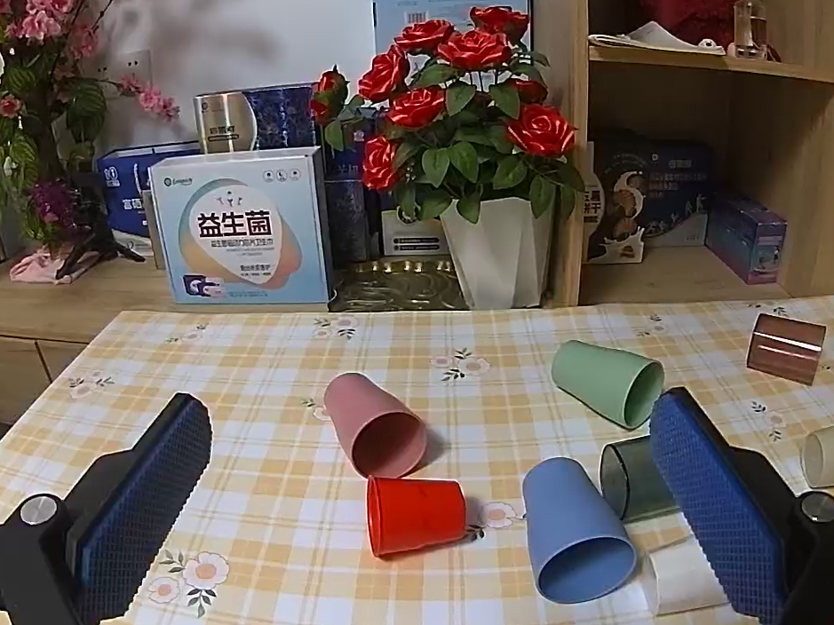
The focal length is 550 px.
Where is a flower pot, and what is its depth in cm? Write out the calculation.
Position in the image: (502, 254)
Edge pixels: (452, 256), (548, 250)
Size in the image = √((548 - 452)² + (256 - 250)²) = 96 px
True size ≈ 13.5 cm
Depth = focal length × true size / size in the image = 550 × 13.5 / 96 = 77.3 cm
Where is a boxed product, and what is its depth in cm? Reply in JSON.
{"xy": [241, 222], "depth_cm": 80.0}
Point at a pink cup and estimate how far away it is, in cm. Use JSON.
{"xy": [384, 439], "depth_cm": 47.9}
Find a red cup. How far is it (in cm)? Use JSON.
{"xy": [409, 515], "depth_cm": 35.2}
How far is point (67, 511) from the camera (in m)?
0.066
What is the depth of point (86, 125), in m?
1.014
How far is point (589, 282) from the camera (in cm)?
86.8
